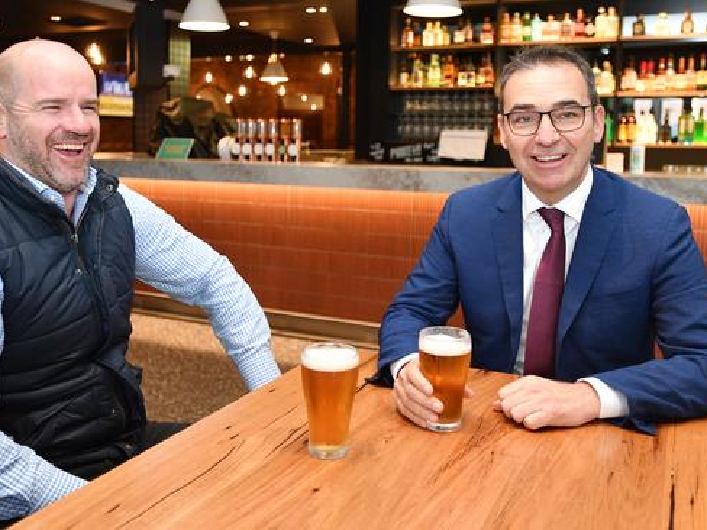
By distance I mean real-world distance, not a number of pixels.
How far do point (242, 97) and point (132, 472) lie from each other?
13955 millimetres

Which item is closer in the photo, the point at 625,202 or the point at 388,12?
the point at 625,202

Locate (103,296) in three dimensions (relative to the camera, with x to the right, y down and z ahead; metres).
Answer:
(-0.51, 0.06, 1.60)

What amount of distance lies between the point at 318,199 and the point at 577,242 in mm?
3172

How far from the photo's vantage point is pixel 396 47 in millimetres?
7334

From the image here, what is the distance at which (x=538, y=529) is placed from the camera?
0.94 meters

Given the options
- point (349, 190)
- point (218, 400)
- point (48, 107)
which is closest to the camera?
point (48, 107)

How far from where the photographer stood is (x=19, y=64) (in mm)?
1565

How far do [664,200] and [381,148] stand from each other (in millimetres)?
3967

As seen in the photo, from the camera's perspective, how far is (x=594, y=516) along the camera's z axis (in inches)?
38.7

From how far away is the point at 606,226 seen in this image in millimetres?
1690

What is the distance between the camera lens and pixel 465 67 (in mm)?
7120

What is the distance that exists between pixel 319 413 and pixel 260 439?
0.13 meters

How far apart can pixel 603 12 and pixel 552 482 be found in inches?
238

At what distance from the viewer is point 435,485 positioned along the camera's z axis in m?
1.05

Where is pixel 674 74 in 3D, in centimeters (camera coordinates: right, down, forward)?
(247, -147, 623)

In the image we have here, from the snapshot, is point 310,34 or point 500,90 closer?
point 500,90

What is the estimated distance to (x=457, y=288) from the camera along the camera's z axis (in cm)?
188

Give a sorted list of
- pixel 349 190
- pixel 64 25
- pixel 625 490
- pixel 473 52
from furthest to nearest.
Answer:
pixel 64 25 > pixel 473 52 > pixel 349 190 > pixel 625 490

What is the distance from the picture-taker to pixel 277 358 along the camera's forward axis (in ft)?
14.9

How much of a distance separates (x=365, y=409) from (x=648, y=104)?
5862 millimetres

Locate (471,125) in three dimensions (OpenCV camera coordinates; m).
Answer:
(1.07, -1.27, 7.24)

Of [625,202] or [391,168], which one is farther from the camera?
[391,168]
